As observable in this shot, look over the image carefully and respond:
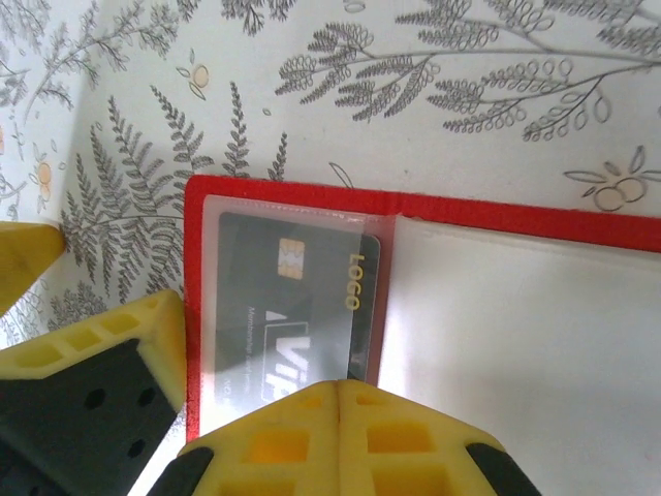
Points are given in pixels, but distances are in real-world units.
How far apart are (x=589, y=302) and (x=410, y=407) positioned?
0.044 metres

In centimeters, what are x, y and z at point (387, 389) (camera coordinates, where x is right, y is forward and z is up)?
(1.5, 11.3, -4.0)

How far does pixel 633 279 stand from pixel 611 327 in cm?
1.1

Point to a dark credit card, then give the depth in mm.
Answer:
(294, 305), 125 mm

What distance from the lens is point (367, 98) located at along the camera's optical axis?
108mm

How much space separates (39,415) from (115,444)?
2.8 cm

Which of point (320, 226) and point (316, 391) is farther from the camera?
point (320, 226)

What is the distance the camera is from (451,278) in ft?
0.328

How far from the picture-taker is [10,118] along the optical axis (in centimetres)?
22.2

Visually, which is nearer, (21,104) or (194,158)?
(194,158)

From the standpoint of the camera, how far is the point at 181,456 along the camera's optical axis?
0.063m

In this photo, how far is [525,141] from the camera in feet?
0.293

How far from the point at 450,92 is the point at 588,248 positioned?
0.047 m

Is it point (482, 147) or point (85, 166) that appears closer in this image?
point (482, 147)

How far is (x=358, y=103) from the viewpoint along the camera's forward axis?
0.110 metres

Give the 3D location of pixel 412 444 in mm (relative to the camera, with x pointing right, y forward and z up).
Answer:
(14, 72, -35)

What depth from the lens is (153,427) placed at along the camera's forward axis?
0.129 meters

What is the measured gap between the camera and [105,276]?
187mm
